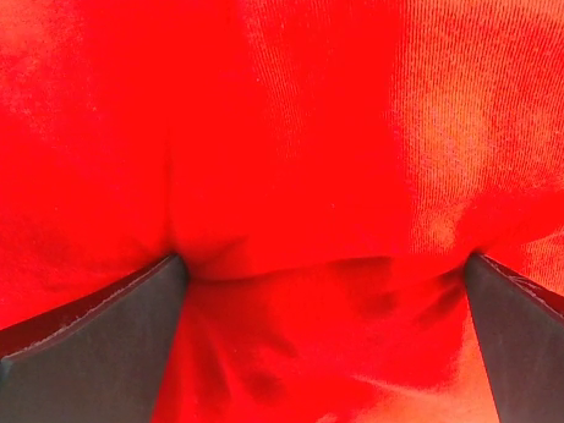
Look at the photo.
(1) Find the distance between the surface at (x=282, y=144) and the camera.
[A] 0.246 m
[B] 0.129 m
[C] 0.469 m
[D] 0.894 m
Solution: [B]
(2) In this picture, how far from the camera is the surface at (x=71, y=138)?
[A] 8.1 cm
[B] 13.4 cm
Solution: [B]
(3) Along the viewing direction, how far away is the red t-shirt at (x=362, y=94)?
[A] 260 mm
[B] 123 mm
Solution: [B]
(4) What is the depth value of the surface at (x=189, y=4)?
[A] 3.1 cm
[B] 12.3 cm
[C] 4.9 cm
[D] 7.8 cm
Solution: [B]
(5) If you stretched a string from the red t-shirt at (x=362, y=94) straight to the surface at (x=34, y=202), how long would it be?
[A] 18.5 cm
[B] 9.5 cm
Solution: [B]
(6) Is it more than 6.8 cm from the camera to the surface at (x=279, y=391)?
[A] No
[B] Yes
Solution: [B]
